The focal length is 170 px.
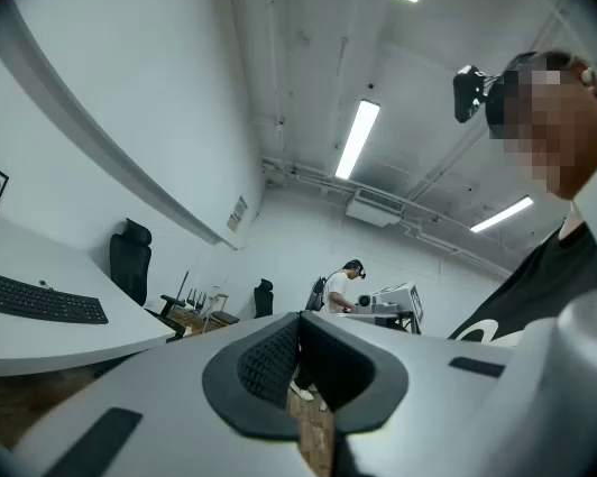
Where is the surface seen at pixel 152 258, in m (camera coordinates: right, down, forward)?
(-1.456, 0.205, 1.373)

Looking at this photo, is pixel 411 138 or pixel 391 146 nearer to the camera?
pixel 411 138

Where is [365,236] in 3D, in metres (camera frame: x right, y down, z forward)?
(1.383, -0.045, 3.373)

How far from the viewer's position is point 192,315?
77.27 inches

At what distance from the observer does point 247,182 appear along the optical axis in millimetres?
2663

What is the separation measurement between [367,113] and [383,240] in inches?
102.68

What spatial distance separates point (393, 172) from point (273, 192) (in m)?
2.42

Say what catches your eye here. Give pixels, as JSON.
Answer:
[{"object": "keyboard", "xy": [38, 297]}]

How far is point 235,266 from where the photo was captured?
305.1cm

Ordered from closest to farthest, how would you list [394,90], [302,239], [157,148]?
[157,148]
[394,90]
[302,239]

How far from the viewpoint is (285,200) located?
11.692ft

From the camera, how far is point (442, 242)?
9.798 ft

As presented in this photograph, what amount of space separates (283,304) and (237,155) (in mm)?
2500

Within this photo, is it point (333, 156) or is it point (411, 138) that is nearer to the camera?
point (411, 138)

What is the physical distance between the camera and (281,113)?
70.49 inches

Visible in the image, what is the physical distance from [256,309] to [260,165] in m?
2.49

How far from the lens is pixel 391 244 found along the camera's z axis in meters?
3.34

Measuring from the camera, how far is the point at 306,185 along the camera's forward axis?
11.621 ft
